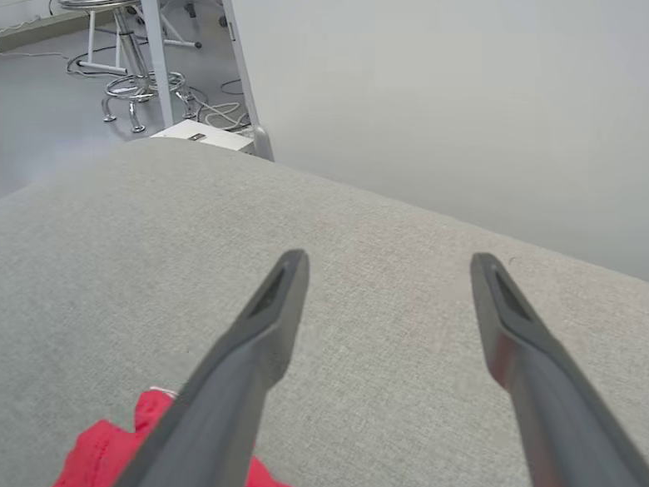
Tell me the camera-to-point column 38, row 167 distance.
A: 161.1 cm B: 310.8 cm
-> A
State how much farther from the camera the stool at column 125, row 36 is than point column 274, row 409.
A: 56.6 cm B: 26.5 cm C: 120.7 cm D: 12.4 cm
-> C
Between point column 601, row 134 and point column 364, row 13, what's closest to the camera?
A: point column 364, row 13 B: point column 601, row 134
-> B
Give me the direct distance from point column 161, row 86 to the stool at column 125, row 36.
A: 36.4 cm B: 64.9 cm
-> A
